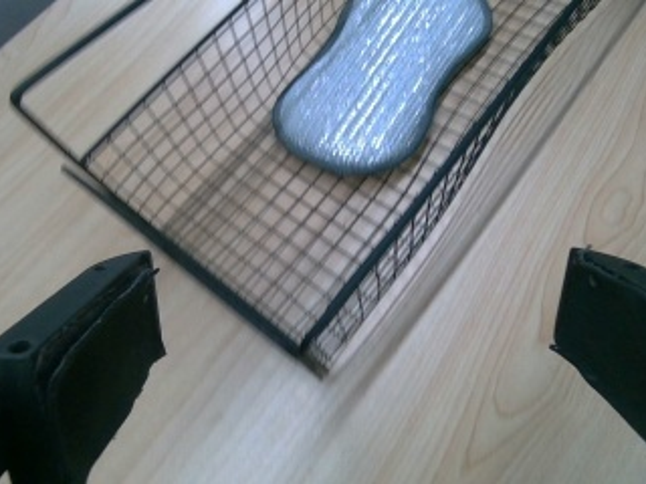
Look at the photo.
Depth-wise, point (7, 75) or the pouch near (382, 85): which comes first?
The closer one is the pouch near (382, 85).
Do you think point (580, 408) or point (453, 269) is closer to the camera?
The nearer one is point (580, 408).
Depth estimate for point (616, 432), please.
The camera is 201 millimetres from point (616, 432).
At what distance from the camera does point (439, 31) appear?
About 286 millimetres.
